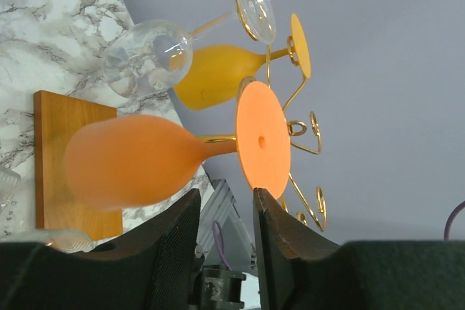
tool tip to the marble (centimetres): 41.4
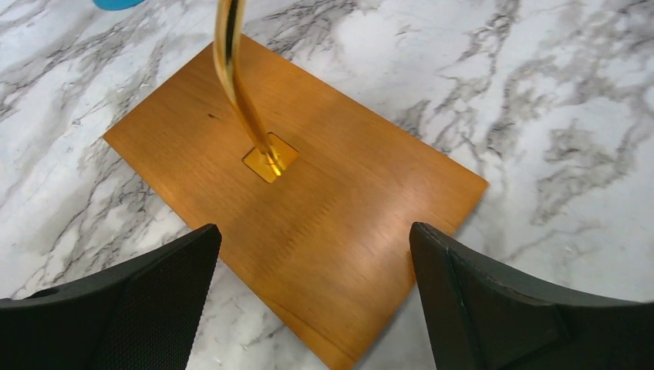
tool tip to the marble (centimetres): 17.2
